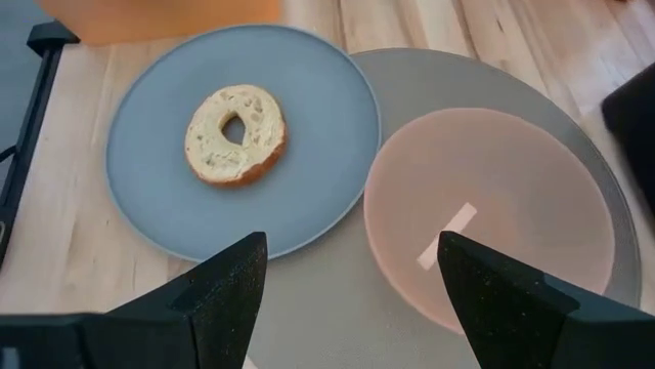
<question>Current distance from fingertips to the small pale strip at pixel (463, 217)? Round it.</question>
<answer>~22 cm.</answer>
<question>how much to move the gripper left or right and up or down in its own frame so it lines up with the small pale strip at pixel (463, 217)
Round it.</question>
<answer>Right: 11 cm; down: 8 cm.</answer>
